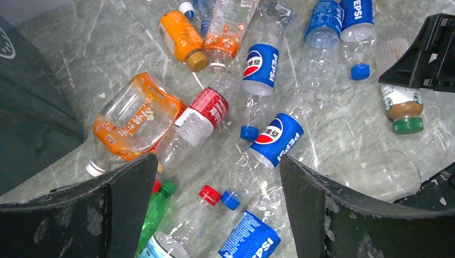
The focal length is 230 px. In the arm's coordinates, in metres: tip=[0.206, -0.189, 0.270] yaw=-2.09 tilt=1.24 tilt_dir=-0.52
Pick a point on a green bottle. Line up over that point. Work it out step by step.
Green bottle: at (158, 199)
Where the gripper would land: (223, 191)
Error right in the image ≈ -0.101 m
Error up in the image ≈ -0.011 m
Image right, in the arm's axes = (cos(yaw), sin(yaw)) = (cos(-2.09), sin(-2.09)) = (-0.496, -0.868)
Image up, in the arm's axes = (-sin(yaw), cos(yaw)) = (0.868, -0.496)
Move = error right · image right + error up · image up = -0.101 · (-0.496, -0.868) + (-0.011) · (0.868, -0.496) = (0.041, 0.093) m
Goal = tip + move = (0.206, -0.189) + (0.041, 0.093) = (0.247, -0.096) m
Distance to move = √(0.041² + 0.093²) = 0.102 m
Lined up already (within 0.02 m)? 0.102 ≥ 0.02, so no
